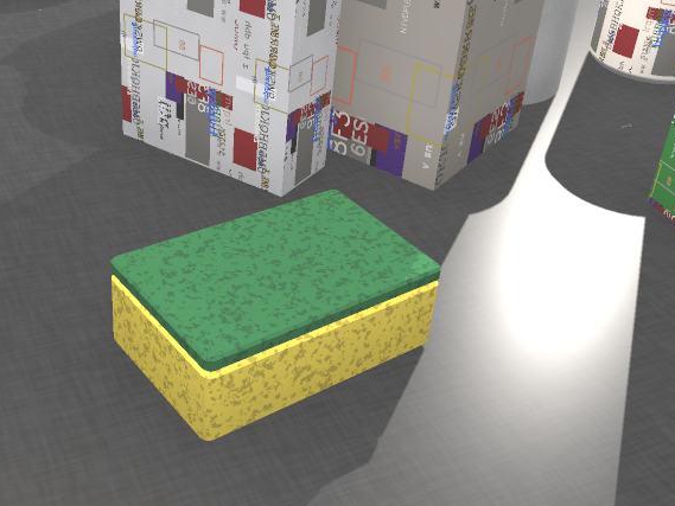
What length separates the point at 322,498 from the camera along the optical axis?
1.002 feet

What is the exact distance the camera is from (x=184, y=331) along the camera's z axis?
309 mm

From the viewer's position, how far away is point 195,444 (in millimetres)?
319

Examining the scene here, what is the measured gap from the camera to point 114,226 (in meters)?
0.421

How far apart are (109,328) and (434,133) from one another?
0.181 meters

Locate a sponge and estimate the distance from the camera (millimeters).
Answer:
(269, 308), 323 millimeters

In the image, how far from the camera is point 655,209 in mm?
480

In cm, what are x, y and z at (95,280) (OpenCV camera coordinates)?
(-9.6, 1.1, 38.8)

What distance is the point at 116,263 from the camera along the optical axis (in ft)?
1.102

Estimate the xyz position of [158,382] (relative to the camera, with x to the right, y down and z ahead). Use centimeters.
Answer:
(-6.1, 4.4, 33.4)

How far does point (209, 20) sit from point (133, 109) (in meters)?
0.073

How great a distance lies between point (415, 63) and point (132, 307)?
18.8 centimetres

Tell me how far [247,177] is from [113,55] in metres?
0.163

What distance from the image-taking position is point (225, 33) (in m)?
0.427

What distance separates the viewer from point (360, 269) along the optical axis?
0.347 m
